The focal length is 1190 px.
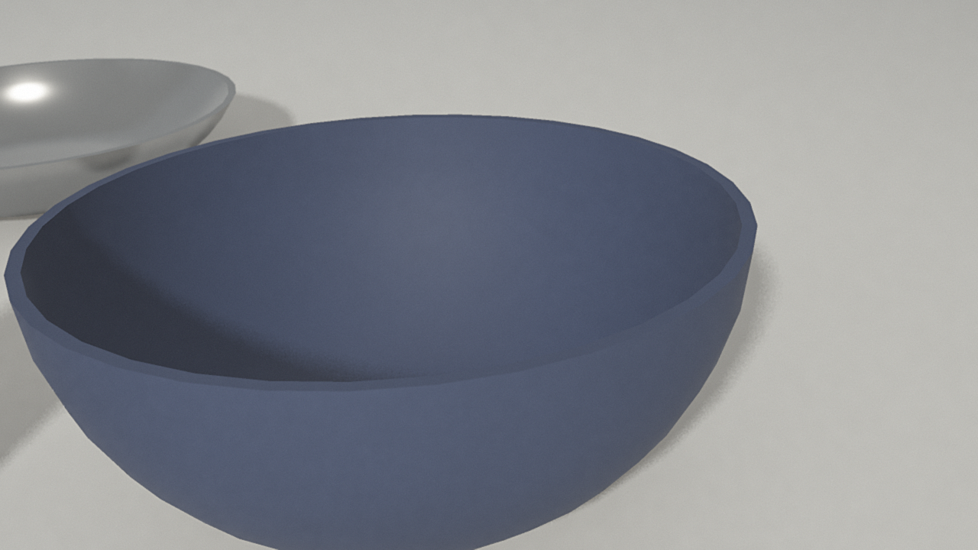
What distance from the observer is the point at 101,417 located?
0.201 m

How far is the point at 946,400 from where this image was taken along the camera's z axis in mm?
291

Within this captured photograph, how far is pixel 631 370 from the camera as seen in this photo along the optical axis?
0.643 ft

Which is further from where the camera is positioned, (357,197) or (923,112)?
(923,112)

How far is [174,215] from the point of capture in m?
0.293

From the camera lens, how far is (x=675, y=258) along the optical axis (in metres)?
0.277

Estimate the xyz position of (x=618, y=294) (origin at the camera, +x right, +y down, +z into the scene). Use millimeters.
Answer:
(32, 5, 291)

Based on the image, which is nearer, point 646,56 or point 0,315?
point 0,315

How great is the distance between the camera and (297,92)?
587 millimetres

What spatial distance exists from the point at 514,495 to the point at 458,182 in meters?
0.132

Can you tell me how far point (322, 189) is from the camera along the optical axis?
315 millimetres

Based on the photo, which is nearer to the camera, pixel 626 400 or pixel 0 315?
pixel 626 400

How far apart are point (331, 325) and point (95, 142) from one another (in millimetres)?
244

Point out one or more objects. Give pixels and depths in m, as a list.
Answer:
- bowl (384, 299): 0.315 m

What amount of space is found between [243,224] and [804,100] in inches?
12.56

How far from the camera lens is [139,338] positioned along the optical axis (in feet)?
0.900

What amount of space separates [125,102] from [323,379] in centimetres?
26.8

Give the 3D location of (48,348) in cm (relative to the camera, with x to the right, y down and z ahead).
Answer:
(-7.5, 1.3, 20.3)
